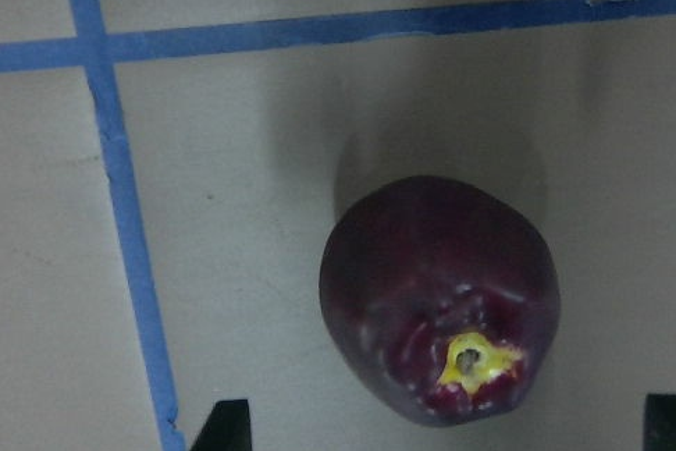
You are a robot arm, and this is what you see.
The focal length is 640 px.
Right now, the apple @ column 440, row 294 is 0.033 metres from the gripper tips.
